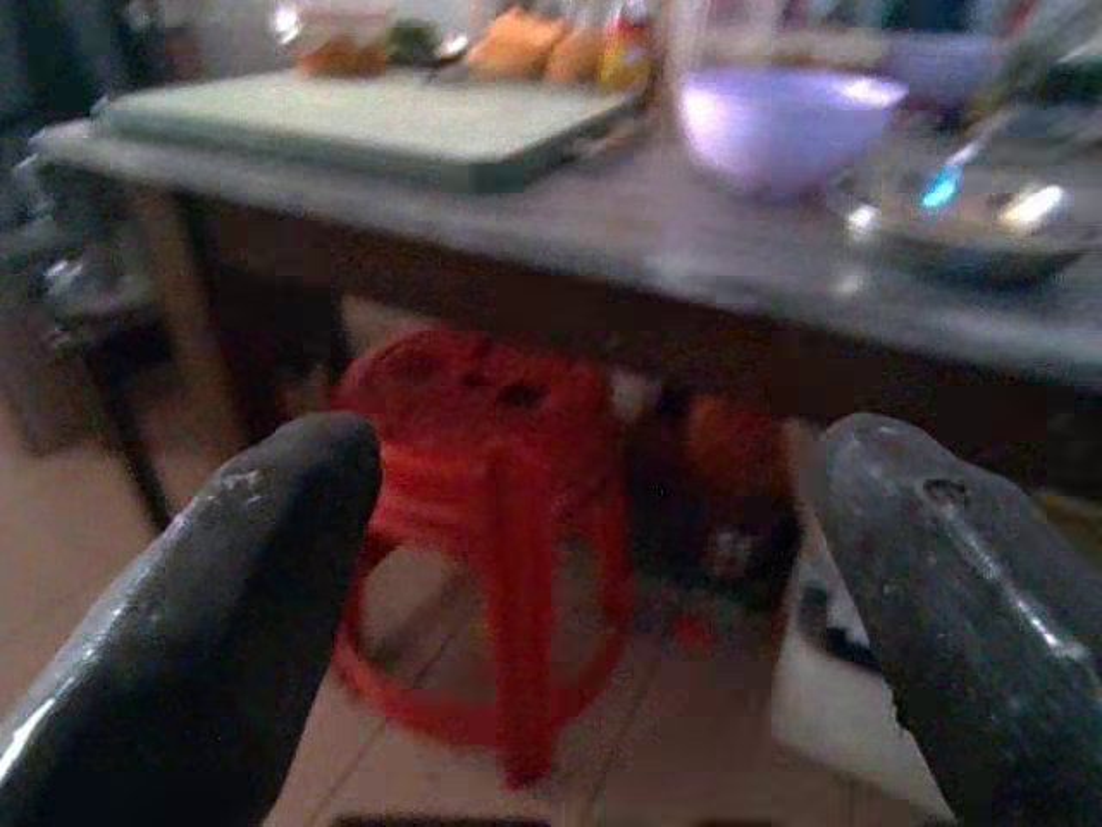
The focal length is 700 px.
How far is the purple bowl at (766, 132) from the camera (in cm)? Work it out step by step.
Physical size ≈ 11.8 cm
Edges: (682, 128), (878, 139)
Apparent size = √((878 − 682)² + (139 − 128)²) = 196 px
Distance = focal length × physical size / apparent size = 700 × 11.8 / 196 = 42.1 cm
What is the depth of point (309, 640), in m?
0.075
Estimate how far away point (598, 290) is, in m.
0.398
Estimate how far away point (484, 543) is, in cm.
63.2
